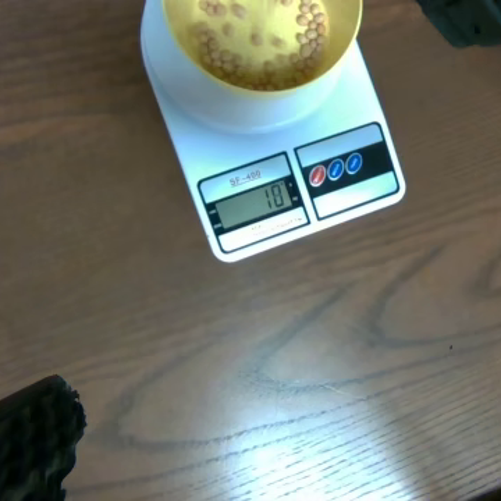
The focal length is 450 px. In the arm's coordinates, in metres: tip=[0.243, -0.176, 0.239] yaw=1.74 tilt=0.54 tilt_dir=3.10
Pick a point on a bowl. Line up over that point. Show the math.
Bowl: pixel (263, 43)
Going straight down, the gripper lands at: (255, 319)
Offset right in the image ≈ 0.000 m
Offset up in the image ≈ 0.189 m
Image right, in the arm's axes = (cos(yaw), sin(yaw)) = (cos(1.74), sin(1.74)) = (-0.168, 0.986)
Image up, in the arm's axes = (-sin(yaw), cos(yaw)) = (-0.986, -0.168)
Move = offset right × image right + offset up × image up = 0.000 × (-0.168, 0.986) + 0.189 × (-0.986, -0.168) = (-0.186, -0.032) m
Target = tip + move = (0.243, -0.176) + (-0.186, -0.032) = (0.057, -0.208) m
Distance to move = √((-0.186)² + (-0.032)²) = 0.189 m
Lined up before moving (within 0.02 m)? 0.189 ≥ 0.02, so no
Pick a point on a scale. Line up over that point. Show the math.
Scale: pixel (288, 159)
Going straight down, the gripper lands at: (255, 319)
Offset right in the image ≈ 0.021 m
Offset up in the image ≈ 0.116 m
Image right, in the arm's axes = (cos(yaw), sin(yaw)) = (cos(1.74), sin(1.74)) = (-0.168, 0.986)
Image up, in the arm's axes = (-sin(yaw), cos(yaw)) = (-0.986, -0.168)
Move = offset right × image right + offset up × image up = 0.021 × (-0.168, 0.986) + 0.116 × (-0.986, -0.168) = (-0.118, 0.001) m
Target = tip + move = (0.243, -0.176) + (-0.118, 0.001) = (0.125, -0.175) m
Distance to move = √((-0.118)² + 0.001²) = 0.118 m
Lined up before moving (within 0.02 m)? 0.118 ≥ 0.02, so no
